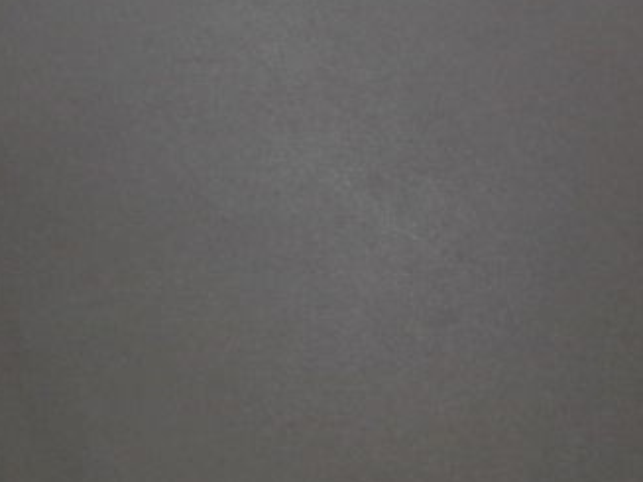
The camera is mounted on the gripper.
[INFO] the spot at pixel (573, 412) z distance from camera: 8.6 in
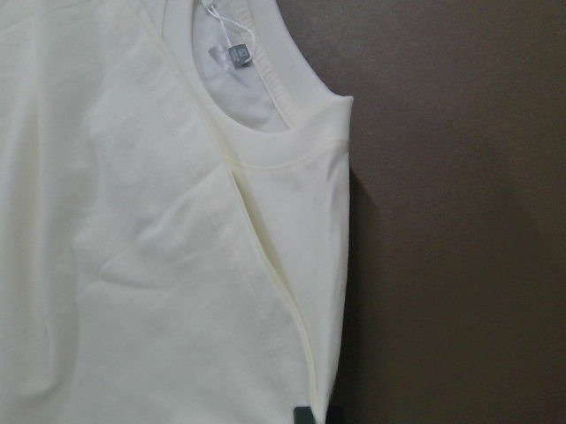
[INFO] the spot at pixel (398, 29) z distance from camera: 9.5 in
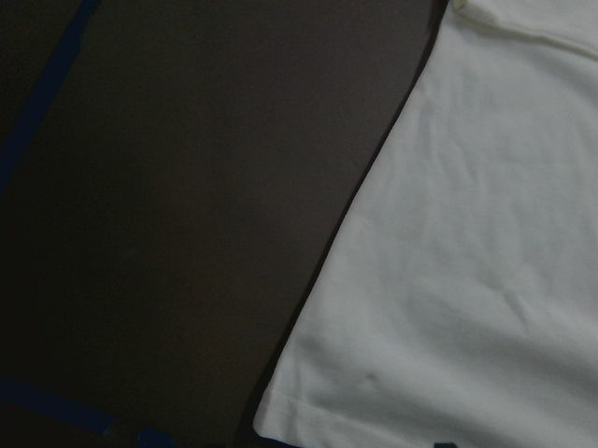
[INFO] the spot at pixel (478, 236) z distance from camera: 9.4 in
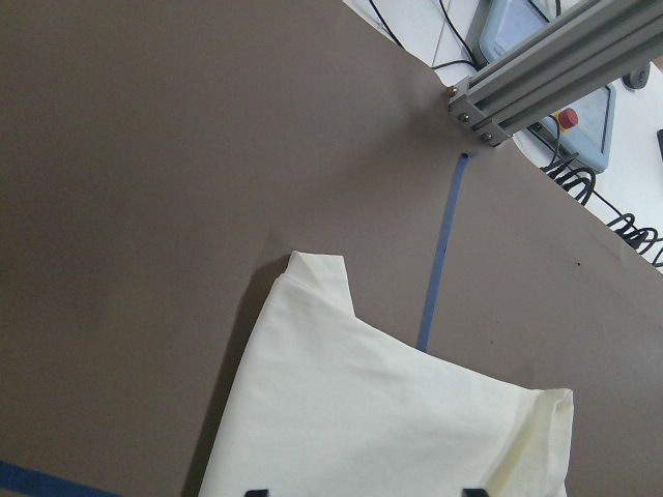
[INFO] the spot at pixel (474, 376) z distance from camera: 15.1 in
